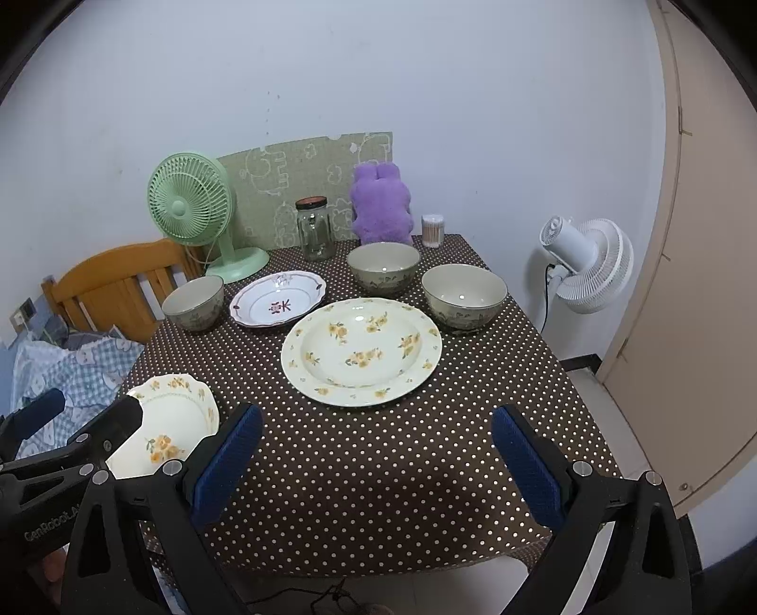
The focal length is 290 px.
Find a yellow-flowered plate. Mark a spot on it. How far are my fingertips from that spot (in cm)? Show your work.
Where the fingertips would meet: at (378, 404), depth ≈ 12.9 cm
Yellow-flowered plate: at (358, 353), depth ≈ 38.9 cm
Forward = object depth − fingertip depth = 38.9 − 12.9 = 26.0 cm
Right of the fingertips ≈ -2.5 cm
Down from the fingertips ≈ 0.3 cm
Straight-line distance = √(forward² + right² + down²) = √(26.0² + (-2.5)² + 0.3²) = 26.1 cm
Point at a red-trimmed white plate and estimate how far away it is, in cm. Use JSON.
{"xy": [274, 300], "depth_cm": 51.0}
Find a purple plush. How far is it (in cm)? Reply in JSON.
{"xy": [379, 195], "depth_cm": 60.0}
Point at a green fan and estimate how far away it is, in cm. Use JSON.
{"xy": [190, 193], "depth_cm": 43.0}
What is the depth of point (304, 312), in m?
0.43
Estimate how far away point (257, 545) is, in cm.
19.5
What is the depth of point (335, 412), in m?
0.32
